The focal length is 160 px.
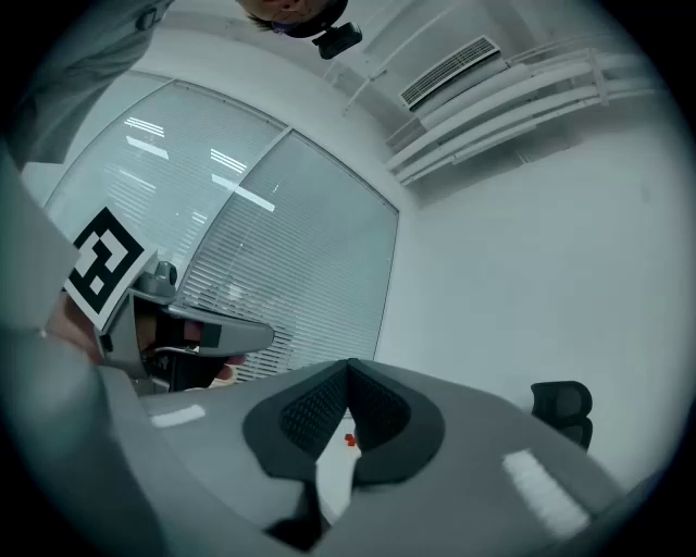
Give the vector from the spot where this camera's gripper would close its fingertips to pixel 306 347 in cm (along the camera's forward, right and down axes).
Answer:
(70.4, -21.7, 32.3)

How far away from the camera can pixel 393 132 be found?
1.661 m

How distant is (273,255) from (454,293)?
1151mm

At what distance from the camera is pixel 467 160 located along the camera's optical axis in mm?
1353

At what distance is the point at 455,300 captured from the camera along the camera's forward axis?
983 millimetres

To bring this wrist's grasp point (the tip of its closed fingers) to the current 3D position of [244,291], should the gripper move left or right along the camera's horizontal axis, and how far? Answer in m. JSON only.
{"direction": "left", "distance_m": 0.480}

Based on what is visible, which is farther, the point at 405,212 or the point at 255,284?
the point at 405,212

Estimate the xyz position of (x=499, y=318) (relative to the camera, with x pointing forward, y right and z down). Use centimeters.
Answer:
(72.0, 85.4, 23.7)

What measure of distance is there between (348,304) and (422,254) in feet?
2.796

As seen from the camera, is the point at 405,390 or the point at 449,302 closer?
the point at 405,390

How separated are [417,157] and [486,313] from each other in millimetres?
1576

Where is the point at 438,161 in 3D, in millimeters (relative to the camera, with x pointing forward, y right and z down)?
(1242, 845, -1077)

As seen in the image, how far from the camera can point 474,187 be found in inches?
46.37

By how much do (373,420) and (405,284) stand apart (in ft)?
4.236

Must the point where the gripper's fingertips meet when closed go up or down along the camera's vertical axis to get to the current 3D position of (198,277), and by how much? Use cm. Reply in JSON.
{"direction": "up", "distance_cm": 4.6}

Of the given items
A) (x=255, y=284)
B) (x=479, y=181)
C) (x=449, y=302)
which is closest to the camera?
(x=255, y=284)

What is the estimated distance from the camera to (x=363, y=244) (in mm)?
1144

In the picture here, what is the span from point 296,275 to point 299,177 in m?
0.634

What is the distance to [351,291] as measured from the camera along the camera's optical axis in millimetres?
1030

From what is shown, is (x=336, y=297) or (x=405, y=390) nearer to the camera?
(x=405, y=390)

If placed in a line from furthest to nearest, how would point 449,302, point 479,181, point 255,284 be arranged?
1. point 479,181
2. point 449,302
3. point 255,284

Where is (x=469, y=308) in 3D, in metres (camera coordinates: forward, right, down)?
(0.889, 0.759, 0.202)

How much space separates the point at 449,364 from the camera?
839 mm

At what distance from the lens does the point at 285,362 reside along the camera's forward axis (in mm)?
734

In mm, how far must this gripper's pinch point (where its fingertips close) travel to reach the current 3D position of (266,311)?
747

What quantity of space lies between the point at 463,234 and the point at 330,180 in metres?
1.103

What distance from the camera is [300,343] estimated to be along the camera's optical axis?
79.7 cm
